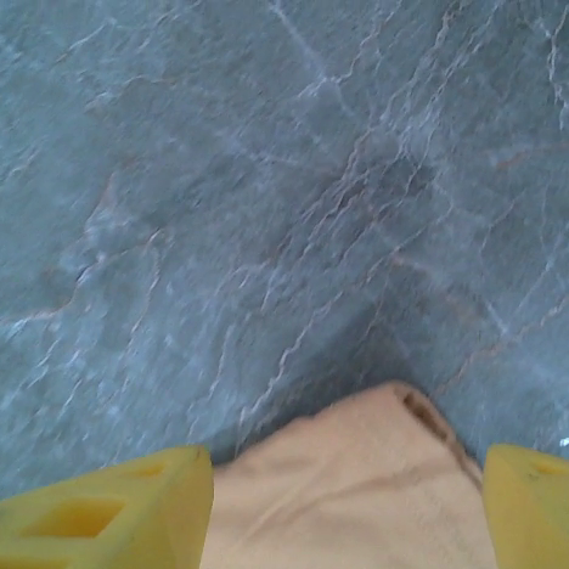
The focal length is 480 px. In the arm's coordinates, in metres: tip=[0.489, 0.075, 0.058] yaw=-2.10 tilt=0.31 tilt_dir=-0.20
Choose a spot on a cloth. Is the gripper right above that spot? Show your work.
Cloth: pixel (362, 491)
Going straight down, the gripper lands at: (360, 398)
Gap right in the image ≈ 0.001 m
Gap up in the image ≈ -0.028 m
Image right, in the arm's axes = (cos(yaw), sin(yaw)) = (cos(-2.10), sin(-2.10)) = (-0.505, -0.863)
Image up, in the arm's axes = (-sin(yaw), cos(yaw)) = (0.863, -0.505)
Move = gap right × image right + gap up × image up = 0.001 × (-0.505, -0.863) + (-0.028) × (0.863, -0.505) = (-0.025, 0.013) m
New position = tip + move = (0.489, 0.075) + (-0.025, 0.013) = (0.464, 0.088) m
Distance to move = √((-0.025)² + 0.013²) = 0.028 m
Lined up (within 0.02 m)? 0.028 ≥ 0.02, so no
